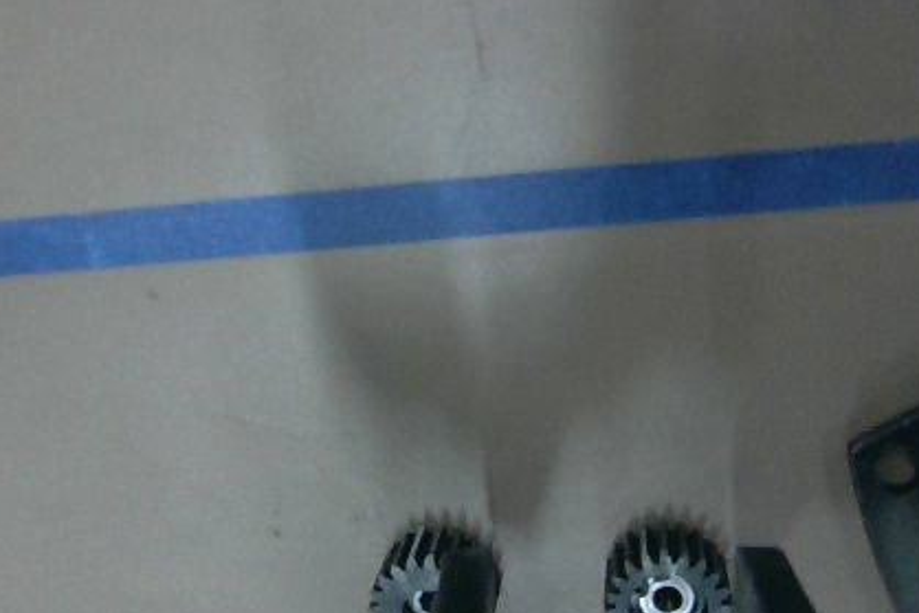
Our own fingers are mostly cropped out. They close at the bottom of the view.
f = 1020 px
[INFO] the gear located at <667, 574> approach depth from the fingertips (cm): 1.5
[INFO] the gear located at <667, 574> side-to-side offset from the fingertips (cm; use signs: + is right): 1.0
